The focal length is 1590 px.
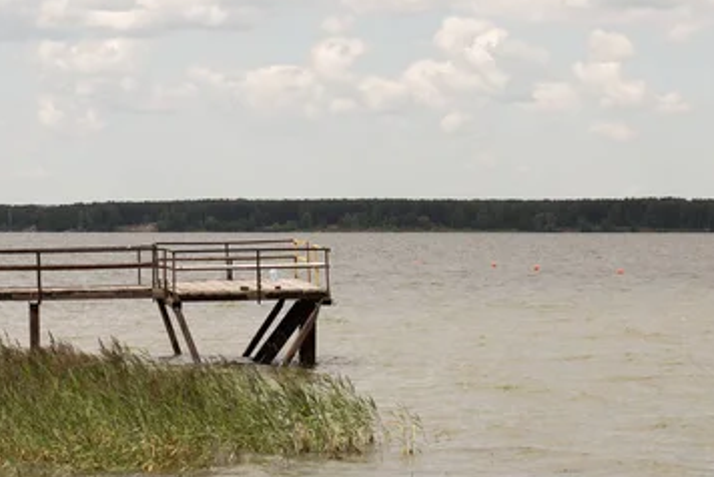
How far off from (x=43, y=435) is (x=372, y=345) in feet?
94.5

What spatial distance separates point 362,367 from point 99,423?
19.9 metres

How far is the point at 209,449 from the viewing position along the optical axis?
81.1 feet

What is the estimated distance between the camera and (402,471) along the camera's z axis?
2542 centimetres

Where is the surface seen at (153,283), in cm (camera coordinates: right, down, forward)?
(-494, 110, 3843)

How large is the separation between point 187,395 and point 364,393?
10765 millimetres

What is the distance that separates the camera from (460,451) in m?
28.2

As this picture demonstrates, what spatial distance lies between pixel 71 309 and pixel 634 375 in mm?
41770

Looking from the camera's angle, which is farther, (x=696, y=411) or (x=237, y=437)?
(x=696, y=411)

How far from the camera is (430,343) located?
2137 inches

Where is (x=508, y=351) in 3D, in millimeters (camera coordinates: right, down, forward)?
(4877, 3652, 51721)

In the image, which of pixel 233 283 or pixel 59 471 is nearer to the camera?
pixel 59 471

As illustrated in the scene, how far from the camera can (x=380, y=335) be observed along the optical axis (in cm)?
5746

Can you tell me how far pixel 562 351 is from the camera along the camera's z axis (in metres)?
52.2

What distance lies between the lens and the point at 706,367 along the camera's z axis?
46.1 metres

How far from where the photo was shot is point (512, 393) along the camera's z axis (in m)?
38.5

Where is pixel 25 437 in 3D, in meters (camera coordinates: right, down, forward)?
(-5.04, 3.04, 24.03)

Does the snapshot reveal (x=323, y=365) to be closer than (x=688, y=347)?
Yes

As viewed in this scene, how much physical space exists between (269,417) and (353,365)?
1867 cm

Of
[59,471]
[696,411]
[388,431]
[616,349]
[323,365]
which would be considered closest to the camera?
[59,471]

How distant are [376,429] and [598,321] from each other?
4034 cm

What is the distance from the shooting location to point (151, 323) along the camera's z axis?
6565cm

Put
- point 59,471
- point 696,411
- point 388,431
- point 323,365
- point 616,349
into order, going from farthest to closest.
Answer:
point 616,349, point 323,365, point 696,411, point 388,431, point 59,471
